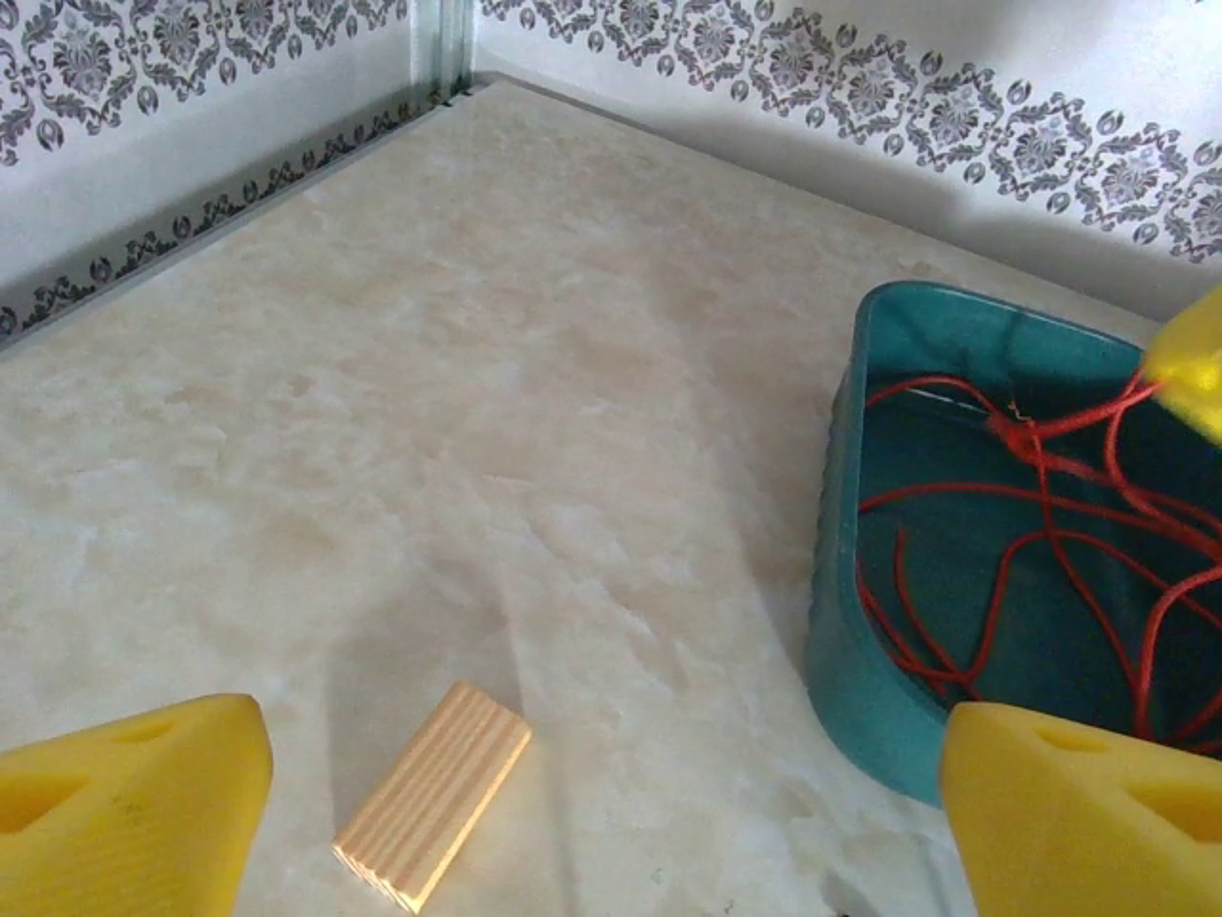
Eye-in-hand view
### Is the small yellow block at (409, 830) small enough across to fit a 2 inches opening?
Yes

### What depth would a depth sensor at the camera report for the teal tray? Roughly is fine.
15 inches

